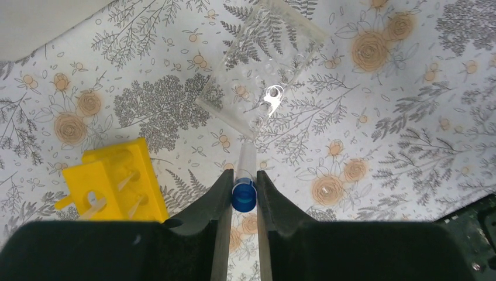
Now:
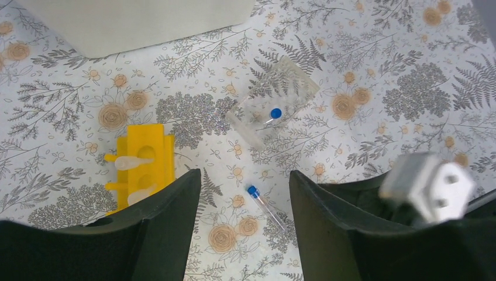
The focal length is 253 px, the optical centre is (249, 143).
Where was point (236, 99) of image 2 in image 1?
[209, 74]
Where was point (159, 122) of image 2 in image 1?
[123, 125]
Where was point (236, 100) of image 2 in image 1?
[209, 77]
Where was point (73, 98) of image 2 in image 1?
[20, 116]
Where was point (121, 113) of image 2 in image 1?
[77, 123]
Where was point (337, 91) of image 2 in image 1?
[358, 27]
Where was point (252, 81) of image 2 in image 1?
[227, 42]
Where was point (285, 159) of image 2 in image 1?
[288, 143]
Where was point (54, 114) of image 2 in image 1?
[9, 138]
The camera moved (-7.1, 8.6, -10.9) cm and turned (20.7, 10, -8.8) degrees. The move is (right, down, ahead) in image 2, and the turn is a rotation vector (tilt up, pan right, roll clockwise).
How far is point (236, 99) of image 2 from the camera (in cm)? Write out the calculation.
Match in image 1: (209, 74)
Lens distortion: small
With the camera's turn undone = (209, 74) rotated by (-20.7, -10, 8.8) degrees = (168, 157)
Parallax in x = 168 - 236 = -68 px
Pixels from centre = 168 - 249 = -81 px
Depth = (focal length · move right - pixels from centre · move ahead) / parallax = (253 · (-7.1) - (-81) · (-10.9)) / (-68) = (-1796.3 - 882.9) / (-68) = -2679.2 / (-68) = 39.4 cm
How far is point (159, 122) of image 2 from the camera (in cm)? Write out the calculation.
Match in image 1: (123, 125)
Lens distortion: small
With the camera's turn undone = (123, 125) rotated by (-20.7, -10, 8.8) degrees = (55, 195)
Parallax in x = 55 - 159 = -104 px
Pixels from centre = 55 - 249 = -194 px
Depth = (focal length · move right - pixels from centre · move ahead) / parallax = (253 · (-7.1) - (-194) · (-10.9)) / (-104) = (-1796.3 - 2114.6) / (-104) = -3910.9 / (-104) = 37.6 cm
